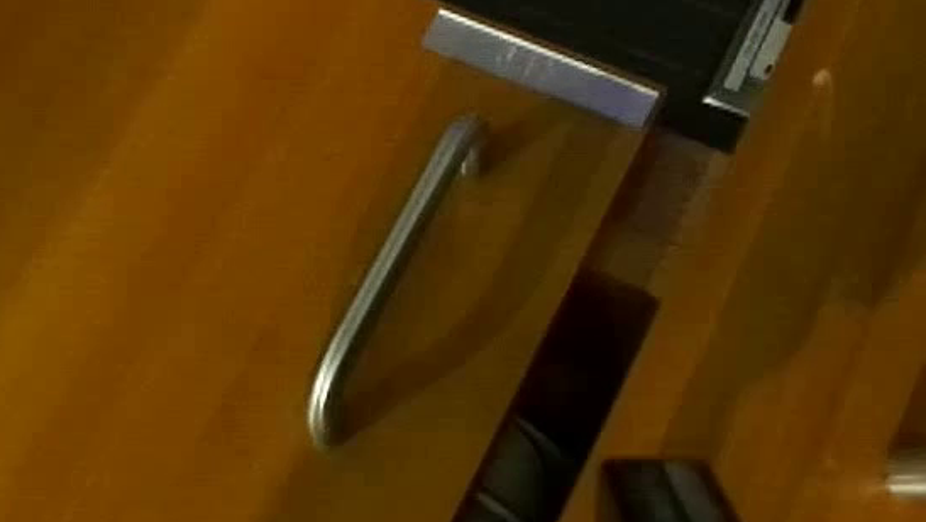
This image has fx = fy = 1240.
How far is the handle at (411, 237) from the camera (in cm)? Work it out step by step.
Physical size ≈ 10.3 cm
Opposite edges: (311, 436), (473, 116)
Apparent size = √((473 − 311)² + (436 − 116)²) = 359 px
Distance from the camera = focal length × physical size / apparent size = 1240 × 10.3 / 359 = 35.6 cm
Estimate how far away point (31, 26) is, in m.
0.41
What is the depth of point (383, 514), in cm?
34.2
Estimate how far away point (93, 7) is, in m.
0.41
